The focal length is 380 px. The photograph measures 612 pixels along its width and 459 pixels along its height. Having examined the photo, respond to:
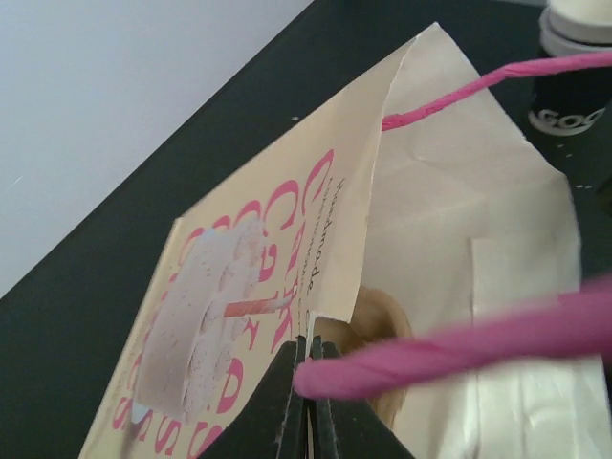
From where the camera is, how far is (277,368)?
74mm

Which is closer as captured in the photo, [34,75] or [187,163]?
[34,75]

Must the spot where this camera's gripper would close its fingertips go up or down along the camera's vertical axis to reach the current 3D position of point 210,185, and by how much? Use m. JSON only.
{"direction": "up", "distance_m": 0.091}

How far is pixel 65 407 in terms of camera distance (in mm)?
369

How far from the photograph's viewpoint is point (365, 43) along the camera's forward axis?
1.792 ft

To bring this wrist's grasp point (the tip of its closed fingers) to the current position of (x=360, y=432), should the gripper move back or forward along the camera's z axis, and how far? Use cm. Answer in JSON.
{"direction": "back", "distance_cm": 4.3}

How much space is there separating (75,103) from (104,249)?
0.596 ft

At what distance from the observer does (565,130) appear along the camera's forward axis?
38.1cm

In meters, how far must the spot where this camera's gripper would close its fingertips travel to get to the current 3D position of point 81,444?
0.367

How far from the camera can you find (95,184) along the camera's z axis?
517 mm

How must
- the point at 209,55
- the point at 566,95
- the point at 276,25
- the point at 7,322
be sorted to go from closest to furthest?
the point at 566,95
the point at 7,322
the point at 209,55
the point at 276,25

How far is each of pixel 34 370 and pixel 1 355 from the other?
0.059 meters

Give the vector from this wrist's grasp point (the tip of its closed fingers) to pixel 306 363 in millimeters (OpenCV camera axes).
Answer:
(-1, -6, -20)

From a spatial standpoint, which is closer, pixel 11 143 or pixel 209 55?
pixel 11 143

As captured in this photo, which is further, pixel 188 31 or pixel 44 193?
pixel 188 31

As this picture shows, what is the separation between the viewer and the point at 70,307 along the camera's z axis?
0.432 metres

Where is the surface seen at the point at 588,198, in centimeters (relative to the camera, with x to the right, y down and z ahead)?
(26.3, -3.1, 34.5)

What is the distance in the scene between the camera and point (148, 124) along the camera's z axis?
0.539 metres

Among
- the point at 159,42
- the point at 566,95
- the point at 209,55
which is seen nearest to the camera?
the point at 566,95

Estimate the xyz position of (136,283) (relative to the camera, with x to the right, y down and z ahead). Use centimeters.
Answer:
(-19.5, 5.9, 42.7)

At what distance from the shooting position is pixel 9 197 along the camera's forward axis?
1.463 ft

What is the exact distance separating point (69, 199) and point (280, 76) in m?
0.341

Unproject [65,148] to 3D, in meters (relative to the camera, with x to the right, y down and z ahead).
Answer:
(-0.306, -0.105, 0.469)

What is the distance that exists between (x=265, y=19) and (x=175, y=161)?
0.289 metres

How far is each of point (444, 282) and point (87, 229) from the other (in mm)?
470

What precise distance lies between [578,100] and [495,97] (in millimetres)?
99

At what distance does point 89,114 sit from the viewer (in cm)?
47.2
